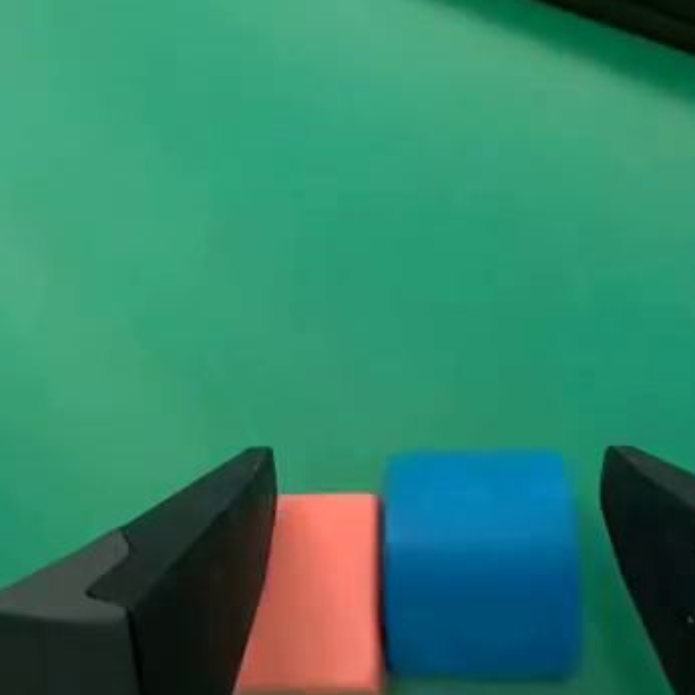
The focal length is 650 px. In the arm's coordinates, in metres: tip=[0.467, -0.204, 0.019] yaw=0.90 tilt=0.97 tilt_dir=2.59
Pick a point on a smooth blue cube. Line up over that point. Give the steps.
Smooth blue cube: pixel (477, 559)
Where the gripper would land: (435, 472)
Gap right in the picture: about 0.005 m
Gap up in the picture: about -0.016 m
Picture right, in the arm's axes = (cos(yaw), sin(yaw)) = (cos(0.90), sin(0.90)) = (0.622, 0.783)
Picture up, in the arm's axes = (-sin(yaw), cos(yaw)) = (-0.783, 0.622)
Move = gap right * picture right + gap up * picture up = 0.005 * (0.622, 0.783) + (-0.016) * (-0.783, 0.622) = (0.016, -0.006) m
Target = tip + move = (0.467, -0.204) + (0.016, -0.006) = (0.483, -0.210) m
Length of the move = sqrt(0.016^2 + (-0.006)^2) = 0.017 m
Already lined up (within 0.02 m)? 0.017 < 0.02, so yes
